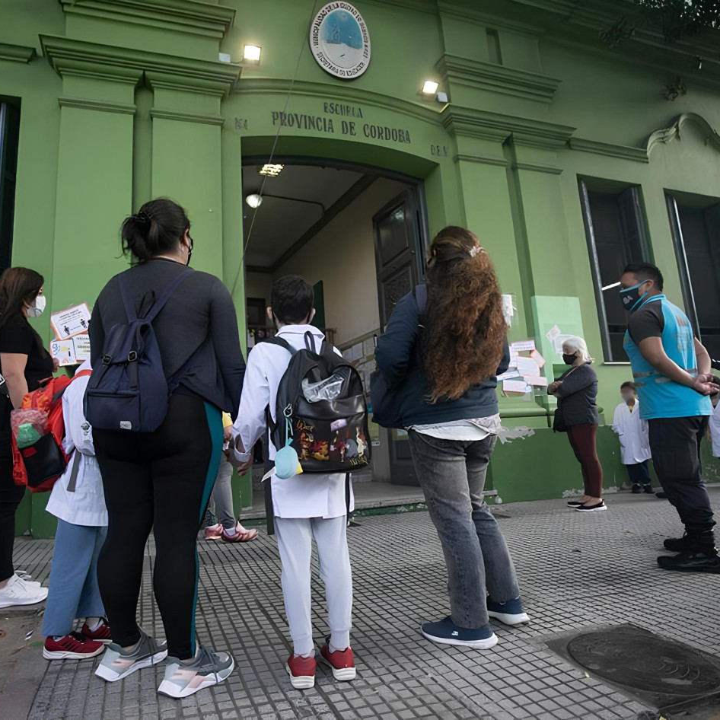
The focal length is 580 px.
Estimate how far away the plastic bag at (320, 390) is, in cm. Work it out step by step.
Endpoints: (302, 388), (343, 381)
Physical size ≈ 15.7 cm
Size in pixels = √((343 - 302)² + (388 - 381)²) = 42 px
Depth = focal length × physical size / size in pixels = 580 × 15.7 / 42 = 216.8 cm
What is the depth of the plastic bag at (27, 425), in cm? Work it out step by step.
Endpoints: (22, 407), (22, 449)
Physical size ≈ 19.2 cm
Size in pixels = 449 - 407 = 42 px
Depth = focal length × physical size / size in pixels = 580 × 19.2 / 42 = 265.1 cm
